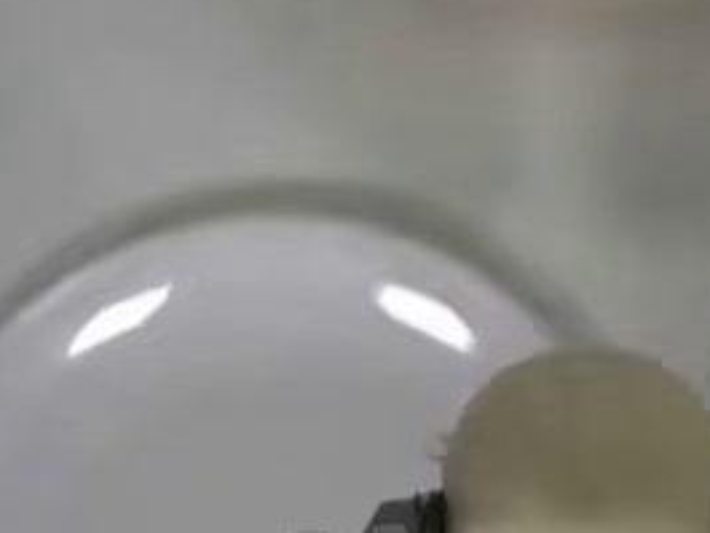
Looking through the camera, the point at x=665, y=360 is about 15.7 inches away.
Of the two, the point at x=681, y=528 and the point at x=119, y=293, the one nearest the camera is the point at x=681, y=528.
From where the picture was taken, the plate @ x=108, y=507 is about 15.7 inches away.
